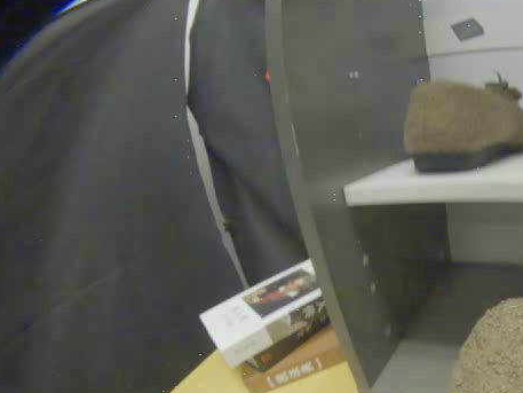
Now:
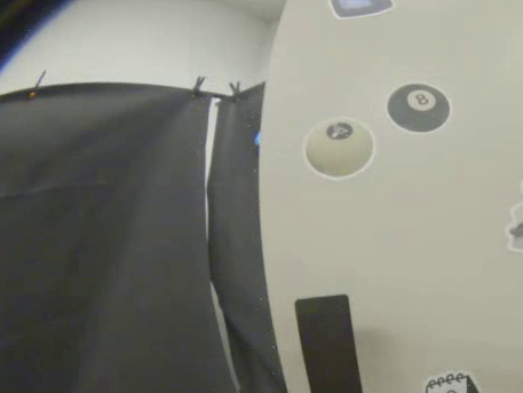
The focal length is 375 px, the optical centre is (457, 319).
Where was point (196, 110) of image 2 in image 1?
out of view
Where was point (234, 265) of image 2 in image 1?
[215, 90]
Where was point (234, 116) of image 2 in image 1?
out of view
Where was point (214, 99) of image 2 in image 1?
out of view
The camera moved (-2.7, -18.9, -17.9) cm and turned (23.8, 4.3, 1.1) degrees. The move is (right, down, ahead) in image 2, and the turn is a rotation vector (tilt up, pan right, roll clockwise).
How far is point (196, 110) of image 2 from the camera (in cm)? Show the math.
Match in image 1: out of view, so can't triangulate
Depth ≈ 91.0 cm
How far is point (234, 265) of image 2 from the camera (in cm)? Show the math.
Match in image 1: (215, 90)
Lens distortion: too large to triangulate
Depth ≈ 103.3 cm
